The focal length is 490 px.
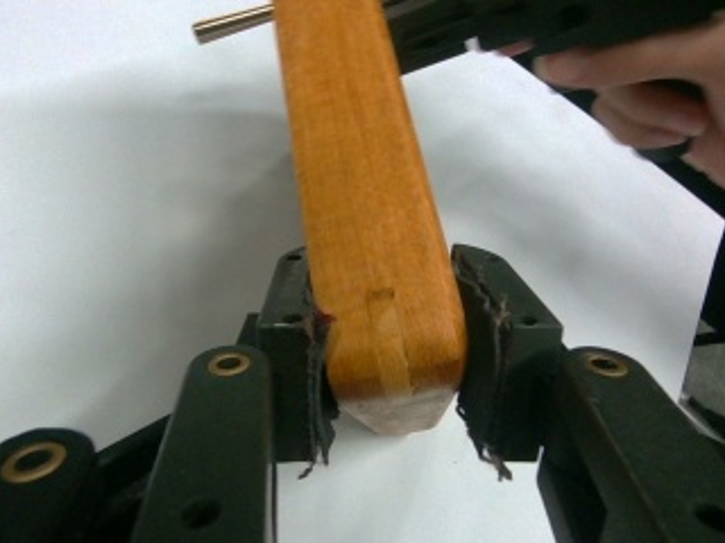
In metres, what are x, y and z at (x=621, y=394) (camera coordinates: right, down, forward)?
(0.035, 0.017, 0.068)

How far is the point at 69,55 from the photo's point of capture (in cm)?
22.5

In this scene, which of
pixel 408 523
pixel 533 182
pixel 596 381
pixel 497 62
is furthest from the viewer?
pixel 497 62

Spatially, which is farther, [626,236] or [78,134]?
[626,236]

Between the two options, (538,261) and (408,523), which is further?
(538,261)

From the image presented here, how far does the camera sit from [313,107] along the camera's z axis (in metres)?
0.10

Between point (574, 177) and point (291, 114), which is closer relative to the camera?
point (291, 114)

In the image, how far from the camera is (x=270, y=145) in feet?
0.80

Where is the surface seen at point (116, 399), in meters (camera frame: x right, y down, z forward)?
(-0.077, 0.040, 0.150)

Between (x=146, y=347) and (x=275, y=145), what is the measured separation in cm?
12.4

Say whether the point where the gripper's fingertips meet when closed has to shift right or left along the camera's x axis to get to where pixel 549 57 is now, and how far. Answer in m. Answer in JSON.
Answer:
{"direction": "right", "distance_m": 0.058}

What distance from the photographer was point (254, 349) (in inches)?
2.99

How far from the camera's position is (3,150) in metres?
0.18

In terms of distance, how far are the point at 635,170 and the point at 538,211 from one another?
0.14m

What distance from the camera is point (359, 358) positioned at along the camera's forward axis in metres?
0.08

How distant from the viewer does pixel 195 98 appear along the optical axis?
0.792ft

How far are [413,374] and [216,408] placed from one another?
32 mm

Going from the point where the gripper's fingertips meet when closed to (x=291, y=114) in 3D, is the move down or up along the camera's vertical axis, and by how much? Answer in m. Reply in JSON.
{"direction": "up", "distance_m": 0.039}

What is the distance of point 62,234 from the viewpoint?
17.4 cm

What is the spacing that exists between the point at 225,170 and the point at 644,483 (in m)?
0.20

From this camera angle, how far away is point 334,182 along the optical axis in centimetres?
9.0

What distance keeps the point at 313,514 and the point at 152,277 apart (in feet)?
0.33

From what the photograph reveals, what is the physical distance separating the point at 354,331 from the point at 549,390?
0.106 ft

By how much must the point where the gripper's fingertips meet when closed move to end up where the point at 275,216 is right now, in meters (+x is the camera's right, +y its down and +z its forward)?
(-0.044, -0.032, 0.104)

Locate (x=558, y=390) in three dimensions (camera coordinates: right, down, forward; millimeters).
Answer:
(29, 18, 75)

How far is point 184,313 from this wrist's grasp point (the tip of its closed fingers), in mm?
93

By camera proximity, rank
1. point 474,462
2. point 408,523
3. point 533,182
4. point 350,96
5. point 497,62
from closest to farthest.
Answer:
point 350,96
point 408,523
point 474,462
point 533,182
point 497,62
